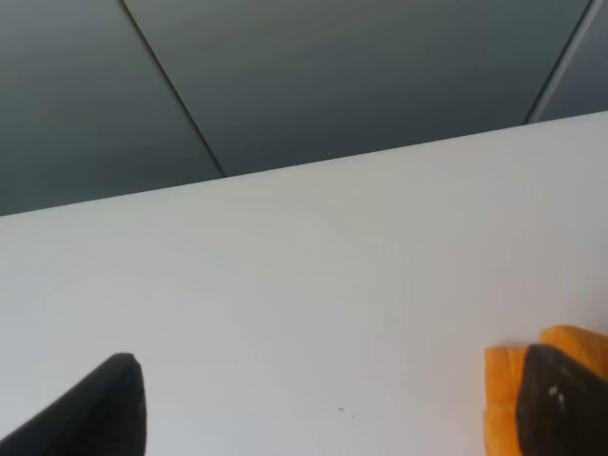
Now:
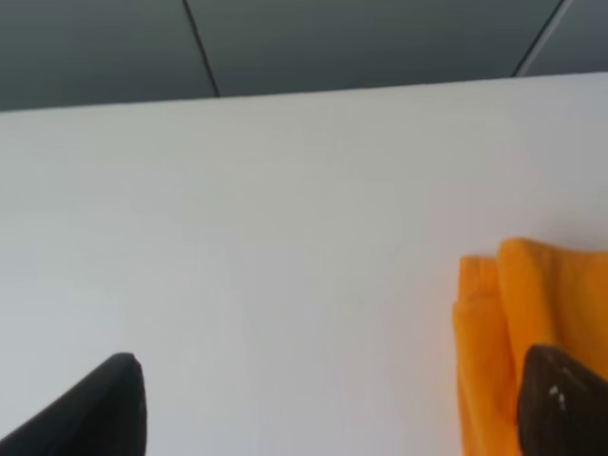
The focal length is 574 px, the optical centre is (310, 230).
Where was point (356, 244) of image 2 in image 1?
[364, 337]
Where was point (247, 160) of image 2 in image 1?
[237, 247]
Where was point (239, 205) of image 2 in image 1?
[230, 300]
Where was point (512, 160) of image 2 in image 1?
[539, 226]
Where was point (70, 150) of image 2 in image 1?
[47, 252]
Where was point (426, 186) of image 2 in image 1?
[440, 264]
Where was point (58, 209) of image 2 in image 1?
[34, 319]
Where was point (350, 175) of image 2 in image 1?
[352, 256]
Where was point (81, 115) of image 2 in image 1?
[57, 212]
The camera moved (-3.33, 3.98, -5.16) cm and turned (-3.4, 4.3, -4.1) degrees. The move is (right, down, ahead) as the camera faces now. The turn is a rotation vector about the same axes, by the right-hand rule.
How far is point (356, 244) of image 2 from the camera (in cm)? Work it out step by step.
Match in image 1: (364, 337)
Lens distortion: small
With the camera's turn undone = (364, 337) rotated by (3.4, -4.3, 4.1) degrees = (314, 304)
Shift in y = 304 - 244 = 60 px
Pixels from centre = 304 - 230 = 74 px
Depth = (focal length * move down - pixels from centre * move ahead) / shift = (574 * 3.98 - 74 * (-5.16)) / 60 = (2284.52 - (-381.84)) / 60 = 2666.36 / 60 = 44.4 cm
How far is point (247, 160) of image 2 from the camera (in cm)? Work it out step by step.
Match in image 1: (237, 247)
Lens distortion: small
With the camera's turn undone = (237, 247) rotated by (3.4, -4.3, 4.1) degrees = (193, 206)
Shift in x = 193 - 247 = -54 px
Pixels from centre = 193 - 310 = -117 px
Depth = (focal length * move right - pixels from centre * move ahead) / shift = (574 * (-3.33) - (-117) * (-5.16)) / (-54) = (-1911.42 - 603.72) / (-54) = -2515.14 / (-54) = 46.6 cm
